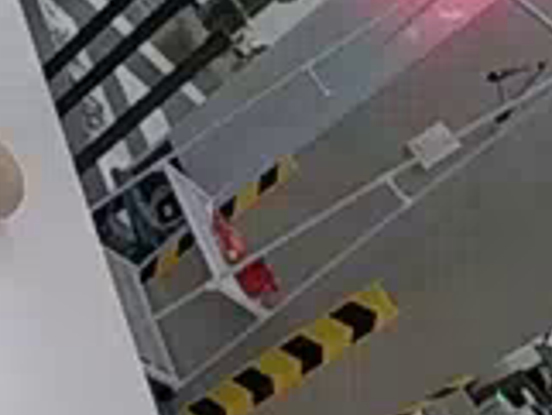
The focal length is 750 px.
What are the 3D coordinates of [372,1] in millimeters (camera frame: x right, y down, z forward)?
(331, -754, 2933)

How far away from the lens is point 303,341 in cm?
235.4

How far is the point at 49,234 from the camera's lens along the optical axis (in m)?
0.588

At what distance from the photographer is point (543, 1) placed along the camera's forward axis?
2464mm

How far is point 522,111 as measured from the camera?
7.367 feet

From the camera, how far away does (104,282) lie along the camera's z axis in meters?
0.612

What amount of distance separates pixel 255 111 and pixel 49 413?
245.4 cm

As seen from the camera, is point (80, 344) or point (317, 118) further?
point (317, 118)

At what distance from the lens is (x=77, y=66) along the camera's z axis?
4.324 metres

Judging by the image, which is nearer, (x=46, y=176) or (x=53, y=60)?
(x=46, y=176)

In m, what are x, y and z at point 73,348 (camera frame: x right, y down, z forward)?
(-0.143, 0.099, 0.507)

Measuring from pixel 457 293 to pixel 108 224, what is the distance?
1.384 metres

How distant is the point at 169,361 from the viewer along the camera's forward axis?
2.511 m

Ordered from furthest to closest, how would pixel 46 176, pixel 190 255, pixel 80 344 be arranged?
pixel 190 255
pixel 46 176
pixel 80 344

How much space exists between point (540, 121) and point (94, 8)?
4.396 meters

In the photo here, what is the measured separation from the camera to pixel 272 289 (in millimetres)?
2313

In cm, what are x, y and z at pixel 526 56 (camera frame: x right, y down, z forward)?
(71.6, -44.0, 243.3)

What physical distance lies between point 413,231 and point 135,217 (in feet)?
3.813

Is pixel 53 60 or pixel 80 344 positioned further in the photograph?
pixel 53 60

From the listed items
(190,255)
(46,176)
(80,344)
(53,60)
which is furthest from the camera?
(190,255)

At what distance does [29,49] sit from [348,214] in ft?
5.623

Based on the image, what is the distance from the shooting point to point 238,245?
7.775 feet

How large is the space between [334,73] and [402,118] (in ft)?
1.139
